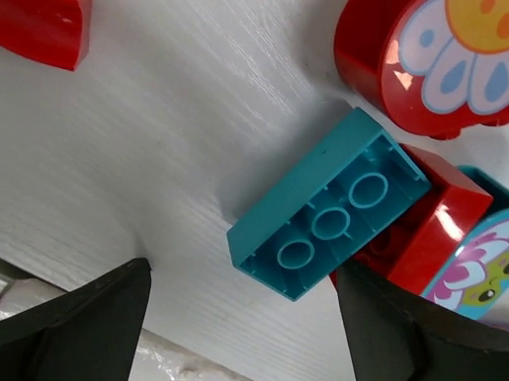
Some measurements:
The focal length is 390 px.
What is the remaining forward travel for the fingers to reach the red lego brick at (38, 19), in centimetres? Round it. About 1 cm.
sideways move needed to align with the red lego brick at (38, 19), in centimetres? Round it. Left by 4 cm.
